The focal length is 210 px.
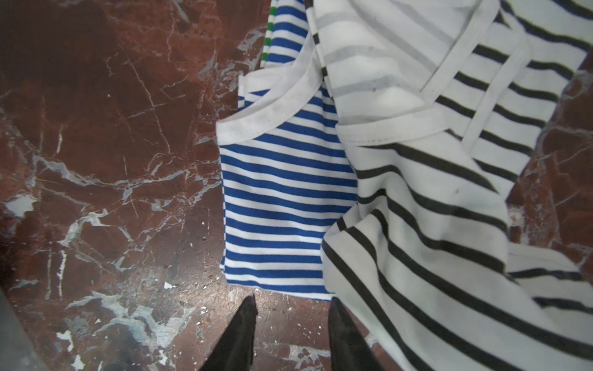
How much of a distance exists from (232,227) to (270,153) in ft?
0.168

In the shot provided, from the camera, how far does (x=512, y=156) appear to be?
5.65 inches

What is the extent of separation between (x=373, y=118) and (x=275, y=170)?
0.211 ft

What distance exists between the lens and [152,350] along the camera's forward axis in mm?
170

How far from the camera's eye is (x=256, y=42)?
5.96 inches

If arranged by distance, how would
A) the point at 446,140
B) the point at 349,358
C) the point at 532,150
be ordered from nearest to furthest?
the point at 349,358
the point at 446,140
the point at 532,150

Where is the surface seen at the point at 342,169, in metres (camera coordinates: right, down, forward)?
(0.036, -0.011, 0.144)

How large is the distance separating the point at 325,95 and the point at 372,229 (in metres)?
0.086

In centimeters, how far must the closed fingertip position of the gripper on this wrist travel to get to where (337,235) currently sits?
4.7

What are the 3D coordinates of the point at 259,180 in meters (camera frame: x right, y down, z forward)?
(-0.020, -0.004, 0.136)

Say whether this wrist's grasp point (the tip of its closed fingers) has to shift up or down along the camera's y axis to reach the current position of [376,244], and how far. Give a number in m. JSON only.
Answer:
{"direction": "up", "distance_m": 0.019}

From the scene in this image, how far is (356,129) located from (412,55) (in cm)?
7.2

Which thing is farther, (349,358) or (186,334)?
(186,334)

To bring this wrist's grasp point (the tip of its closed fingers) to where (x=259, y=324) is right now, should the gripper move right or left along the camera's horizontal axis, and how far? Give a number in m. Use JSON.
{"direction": "left", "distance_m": 0.025}

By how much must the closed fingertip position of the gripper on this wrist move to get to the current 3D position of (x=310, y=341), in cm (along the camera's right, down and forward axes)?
(1.7, 7.1, 8.1)

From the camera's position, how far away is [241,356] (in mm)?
69

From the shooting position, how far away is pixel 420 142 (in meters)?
0.102

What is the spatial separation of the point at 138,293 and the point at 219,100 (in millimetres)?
154

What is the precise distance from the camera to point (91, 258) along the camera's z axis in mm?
160

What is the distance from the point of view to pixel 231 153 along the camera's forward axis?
5.23 inches

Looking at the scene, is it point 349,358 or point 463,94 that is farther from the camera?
point 463,94

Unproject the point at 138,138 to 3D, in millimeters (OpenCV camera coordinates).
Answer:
(-112, -33, 154)

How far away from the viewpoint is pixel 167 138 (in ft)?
0.508

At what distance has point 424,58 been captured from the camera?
139 mm

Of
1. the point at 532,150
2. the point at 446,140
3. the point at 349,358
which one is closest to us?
the point at 349,358

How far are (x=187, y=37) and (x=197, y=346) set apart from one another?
223mm
